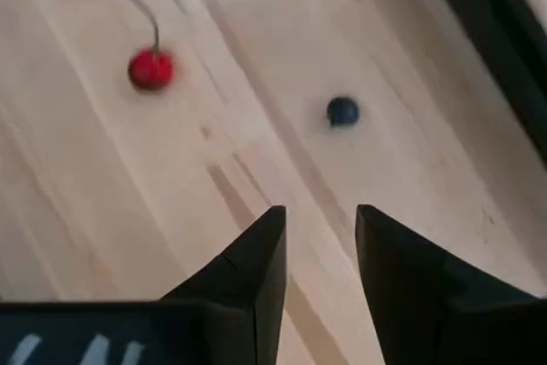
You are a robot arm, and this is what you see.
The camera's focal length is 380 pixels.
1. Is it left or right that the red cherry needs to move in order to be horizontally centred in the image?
right
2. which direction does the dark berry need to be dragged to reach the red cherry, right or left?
left
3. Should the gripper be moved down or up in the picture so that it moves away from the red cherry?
down
